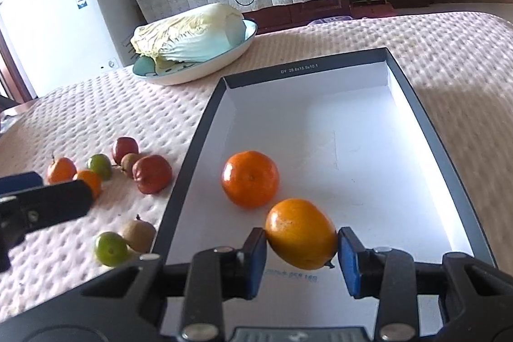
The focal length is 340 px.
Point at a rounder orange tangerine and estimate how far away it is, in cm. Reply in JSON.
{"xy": [250, 179], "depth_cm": 21.9}
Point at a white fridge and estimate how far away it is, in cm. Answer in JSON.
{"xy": [59, 23], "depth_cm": 147.6}
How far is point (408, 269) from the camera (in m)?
0.081
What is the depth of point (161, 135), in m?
0.351
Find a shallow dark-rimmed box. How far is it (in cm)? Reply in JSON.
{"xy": [429, 129], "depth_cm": 21.1}
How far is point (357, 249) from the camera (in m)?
0.103
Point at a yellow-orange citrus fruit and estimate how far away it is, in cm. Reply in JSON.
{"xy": [300, 232], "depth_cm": 13.2}
